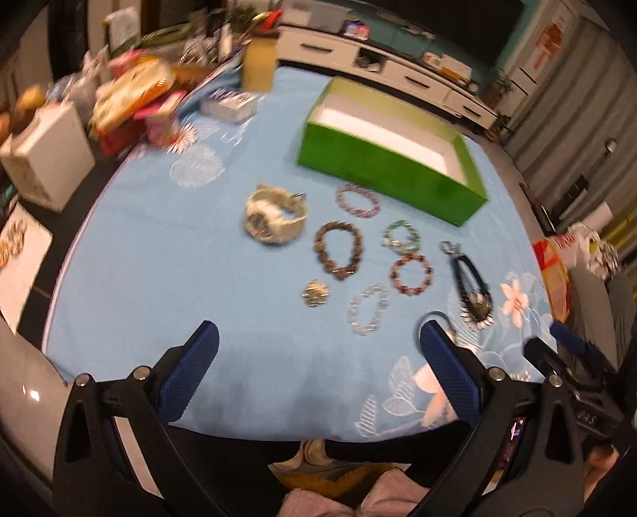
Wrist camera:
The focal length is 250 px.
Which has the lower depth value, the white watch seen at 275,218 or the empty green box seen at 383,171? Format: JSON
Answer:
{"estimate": "white watch"}
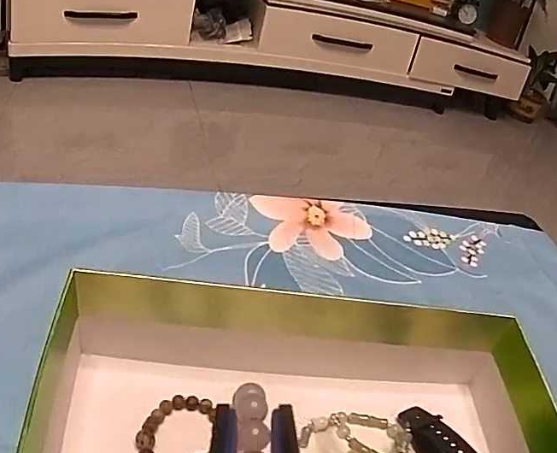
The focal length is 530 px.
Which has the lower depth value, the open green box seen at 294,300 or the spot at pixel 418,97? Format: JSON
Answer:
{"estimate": "open green box seen at 294,300"}
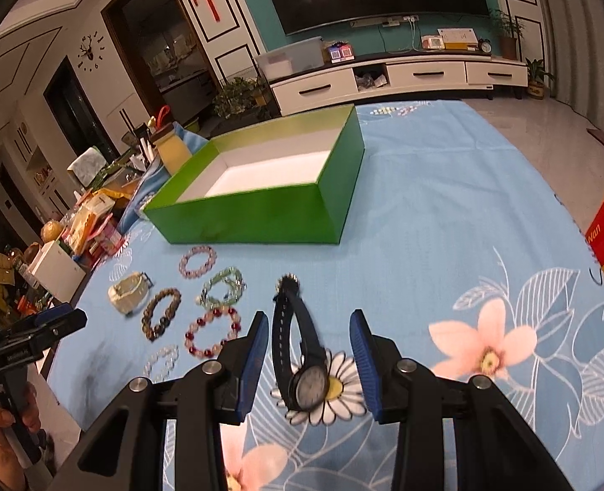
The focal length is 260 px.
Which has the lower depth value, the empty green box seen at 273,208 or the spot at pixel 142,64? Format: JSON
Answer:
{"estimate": "empty green box seen at 273,208"}
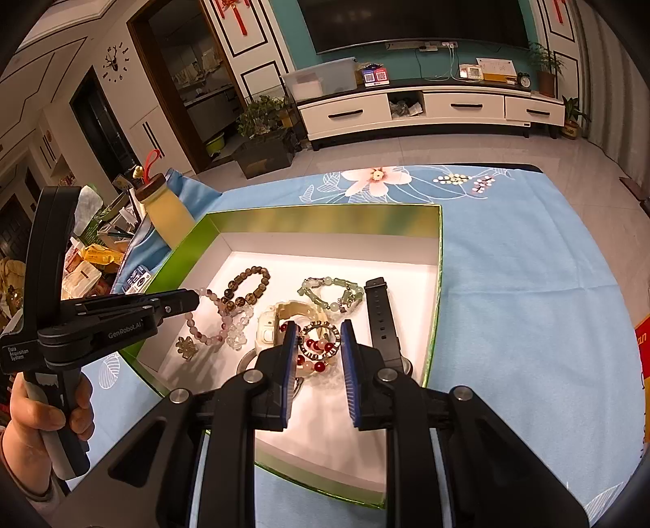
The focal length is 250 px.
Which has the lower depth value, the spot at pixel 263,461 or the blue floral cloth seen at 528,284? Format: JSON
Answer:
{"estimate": "spot at pixel 263,461"}
